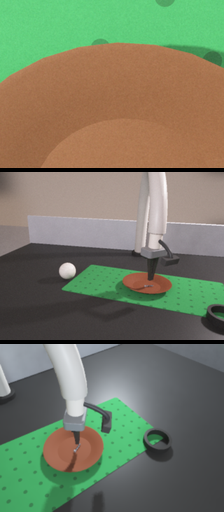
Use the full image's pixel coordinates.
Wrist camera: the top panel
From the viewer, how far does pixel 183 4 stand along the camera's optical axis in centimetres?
11.7

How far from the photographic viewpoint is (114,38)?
12.3 centimetres

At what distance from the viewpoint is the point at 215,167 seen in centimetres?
12.7

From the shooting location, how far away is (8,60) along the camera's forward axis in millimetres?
128

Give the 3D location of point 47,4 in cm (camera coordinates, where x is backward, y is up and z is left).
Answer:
(-12.2, 3.9, 3.1)

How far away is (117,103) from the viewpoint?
4.74 inches

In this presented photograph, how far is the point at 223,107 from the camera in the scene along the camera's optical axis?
10.9cm

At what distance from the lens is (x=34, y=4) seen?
0.401ft

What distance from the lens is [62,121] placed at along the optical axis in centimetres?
12.4

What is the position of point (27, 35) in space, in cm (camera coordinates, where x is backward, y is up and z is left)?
(-12.5, 2.4, 4.2)
